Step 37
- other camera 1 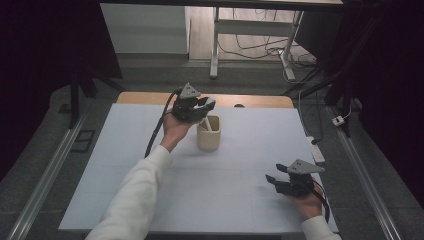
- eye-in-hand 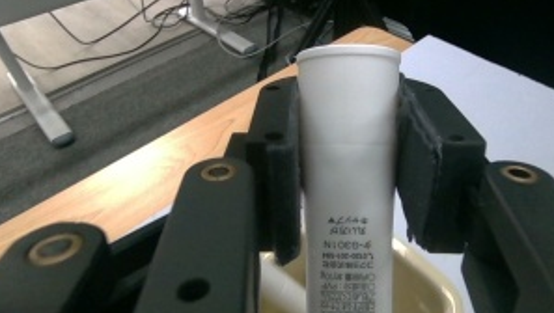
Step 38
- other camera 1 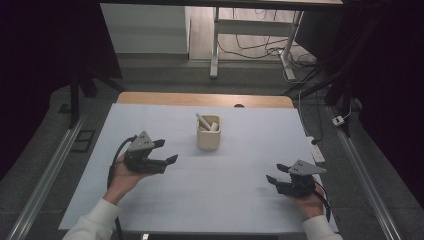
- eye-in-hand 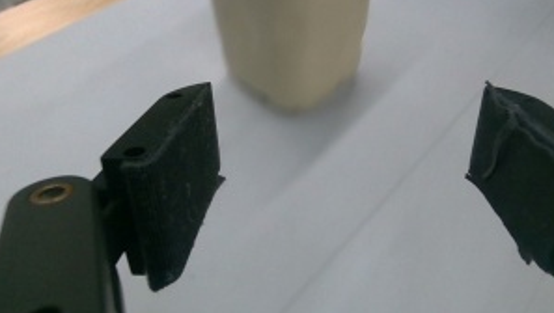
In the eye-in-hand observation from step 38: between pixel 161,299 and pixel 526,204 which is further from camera pixel 161,299
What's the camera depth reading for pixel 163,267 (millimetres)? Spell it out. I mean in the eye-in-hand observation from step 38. eighty-five millimetres
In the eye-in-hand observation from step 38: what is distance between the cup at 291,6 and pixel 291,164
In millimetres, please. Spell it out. ninety-five millimetres
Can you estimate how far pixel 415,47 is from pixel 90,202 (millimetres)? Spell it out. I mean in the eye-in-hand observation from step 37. three hundred ninety millimetres
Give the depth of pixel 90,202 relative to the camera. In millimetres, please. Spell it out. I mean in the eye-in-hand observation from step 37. three hundred sixty-seven millimetres
